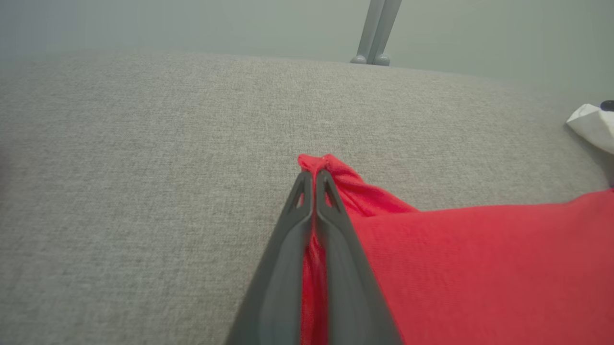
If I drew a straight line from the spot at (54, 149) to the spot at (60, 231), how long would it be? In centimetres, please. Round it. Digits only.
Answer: 6
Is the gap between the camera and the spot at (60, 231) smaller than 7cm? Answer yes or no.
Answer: no
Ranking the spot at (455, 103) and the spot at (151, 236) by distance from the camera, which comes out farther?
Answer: spot at (455, 103)
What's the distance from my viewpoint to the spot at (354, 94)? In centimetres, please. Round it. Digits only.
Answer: 21
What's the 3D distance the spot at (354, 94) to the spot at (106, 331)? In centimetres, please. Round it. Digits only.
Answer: 21
